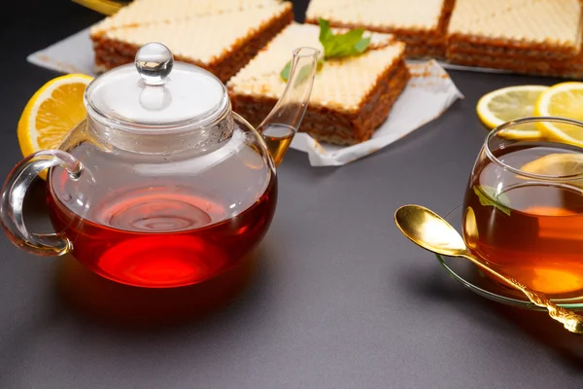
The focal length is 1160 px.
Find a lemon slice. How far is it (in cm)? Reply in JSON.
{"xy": [52, 113], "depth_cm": 70.3}
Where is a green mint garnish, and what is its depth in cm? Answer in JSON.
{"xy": [334, 46], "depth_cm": 84.5}
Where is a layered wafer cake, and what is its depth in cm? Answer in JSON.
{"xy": [332, 88], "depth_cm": 80.5}
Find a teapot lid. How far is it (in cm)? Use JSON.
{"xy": [156, 93], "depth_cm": 60.2}
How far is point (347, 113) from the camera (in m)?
0.782
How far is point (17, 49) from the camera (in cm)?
90.8
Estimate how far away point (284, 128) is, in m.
0.684
